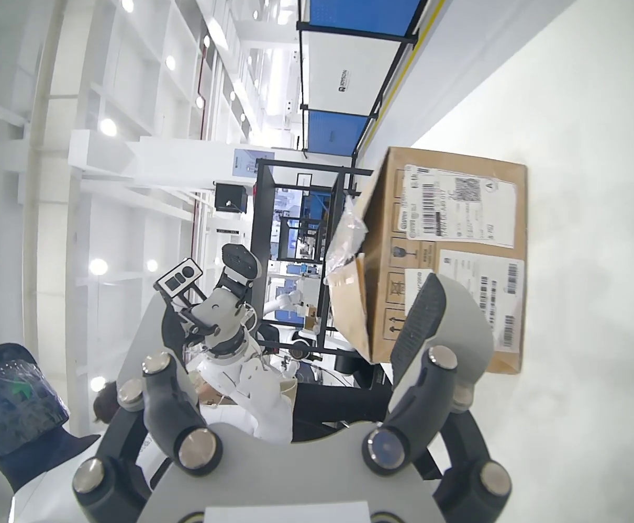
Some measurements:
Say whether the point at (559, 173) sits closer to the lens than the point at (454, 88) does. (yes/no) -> yes
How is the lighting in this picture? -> The space is brightly lit, with round ceiling lights and some areas that look washed out.
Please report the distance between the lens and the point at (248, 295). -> Measured from the camera, the point at (248, 295) is 34.1 cm away.
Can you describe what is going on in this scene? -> A two-fingered gripper is in the foreground, close to an open cardboard carton with white shipping labels. Behind it is a bright indoor workspace with a white robot arm, dark metal frames and blue and white panels. The view appears turned on its side, with the ceiling lights at the left.
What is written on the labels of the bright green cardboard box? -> The cardboard box is brown, not green, and the print on its labels is too small to read reliably.
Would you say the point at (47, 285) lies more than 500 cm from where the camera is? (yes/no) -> no
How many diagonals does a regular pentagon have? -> A regular pentagon has five diagonals.
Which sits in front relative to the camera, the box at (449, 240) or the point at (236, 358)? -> When the box at (449, 240) and the point at (236, 358) are compared by distance to the camera, the closer is the box at (449, 240).
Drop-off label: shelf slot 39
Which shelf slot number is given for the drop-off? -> Slot 39
